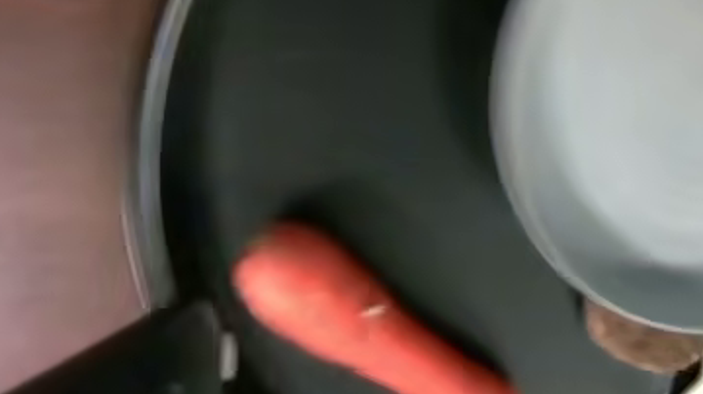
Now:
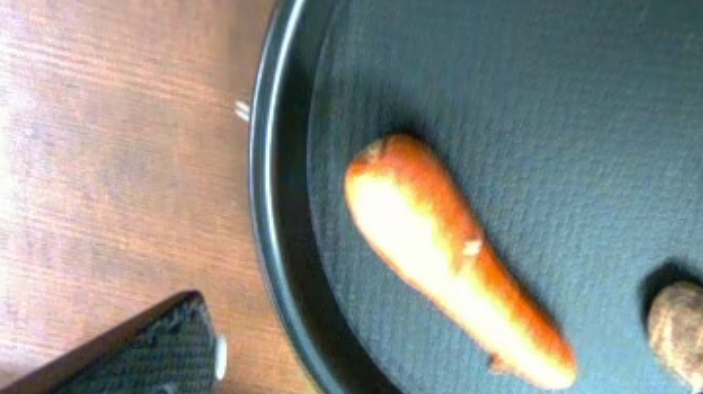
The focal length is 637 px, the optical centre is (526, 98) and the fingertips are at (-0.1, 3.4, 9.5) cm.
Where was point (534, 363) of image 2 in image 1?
out of view
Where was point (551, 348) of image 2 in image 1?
[488, 391]
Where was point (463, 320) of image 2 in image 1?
[390, 382]
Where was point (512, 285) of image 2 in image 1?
[432, 338]
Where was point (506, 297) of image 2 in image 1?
[424, 351]
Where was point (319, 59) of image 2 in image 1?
[189, 158]
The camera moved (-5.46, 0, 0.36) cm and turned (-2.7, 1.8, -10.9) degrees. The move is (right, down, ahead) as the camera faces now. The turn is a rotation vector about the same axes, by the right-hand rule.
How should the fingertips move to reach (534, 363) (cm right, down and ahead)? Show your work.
Match in image 1: out of view, so can't triangulate
Depth by eye ≈ 25.7 cm
Right of the camera = (x - centre x) * depth / focal length = (534 - 526) * 25.7 / 637 = 0.3 cm
Down from the camera = (y - centre y) * depth / focal length = (363 - 98) * 25.7 / 637 = 10.7 cm
Offset = (right, down, depth) - fingertips = (0.3, 10.7, 25.7) - (-0.1, 3.4, 9.5) = (0.4, 7.3, 16.2) cm
Would the fingertips close on that exact spot? no
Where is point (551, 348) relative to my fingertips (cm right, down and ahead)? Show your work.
Match in image 1: (488, 391)
Lens distortion: small
With the camera's turn undone = (488, 391) rotated by (2.7, -1.8, 10.9) degrees = (418, 343)
Disparity in x = 418 - 551 = -133 px
Pixels from centre = 418 - 526 = -108 px
Depth = (focal length * move right - pixels from centre * move ahead) / disparity = (637 * (-5.46) - (-108) * 0.36) / (-133) = (-3478.02 - (-38.88)) / (-133) = -3439.14 / (-133) = 25.9 cm
Right of the camera = (x - centre x) * depth / focal length = (551 - 526) * 25.9 / 637 = 1.0 cm
Down from the camera = (y - centre y) * depth / focal length = (348 - 98) * 25.9 / 637 = 10.2 cm
Offset = (right, down, depth) - fingertips = (1.0, 10.2, 25.9) - (-0.1, 3.4, 9.5) = (1.1, 6.8, 16.4) cm
Would the fingertips close on that exact spot? no
